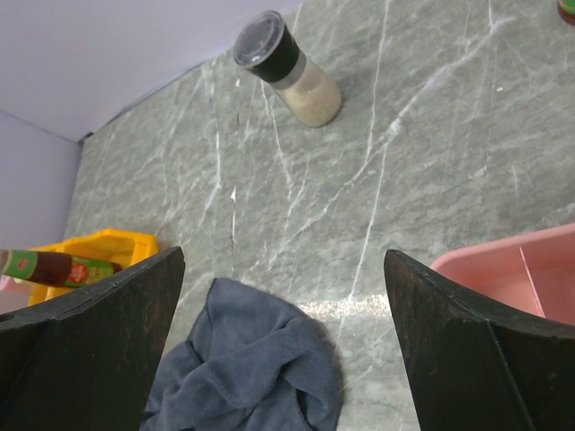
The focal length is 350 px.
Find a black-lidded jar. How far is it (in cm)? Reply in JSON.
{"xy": [266, 49], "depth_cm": 33.5}
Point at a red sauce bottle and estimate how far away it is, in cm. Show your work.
Position in the image: (58, 269)
Edges: (58, 285), (61, 253)
Apparent size = sqrt((61 - 58)^2 + (285 - 253)^2) = 32 px
Actual size ≈ 4.7 cm
Distance = focal length * actual size / apparent size = 350 * 4.7 / 32 = 51.4 cm
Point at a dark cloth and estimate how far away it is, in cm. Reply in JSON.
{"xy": [252, 367], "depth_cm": 35.6}
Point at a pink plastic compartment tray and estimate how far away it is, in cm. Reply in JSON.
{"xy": [496, 271], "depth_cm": 25.8}
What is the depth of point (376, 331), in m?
0.328
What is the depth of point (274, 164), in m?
0.465
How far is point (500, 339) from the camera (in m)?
0.064
